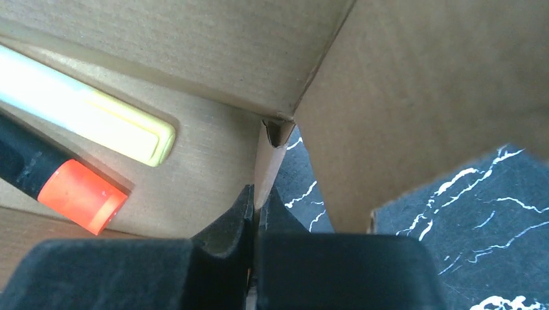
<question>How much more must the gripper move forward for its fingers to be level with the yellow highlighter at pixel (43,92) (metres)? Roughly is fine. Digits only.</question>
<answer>0.03</answer>
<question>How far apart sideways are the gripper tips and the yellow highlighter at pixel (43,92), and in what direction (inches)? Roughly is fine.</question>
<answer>left: 4</answer>
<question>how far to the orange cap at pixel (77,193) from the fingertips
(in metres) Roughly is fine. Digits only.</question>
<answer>0.09</answer>
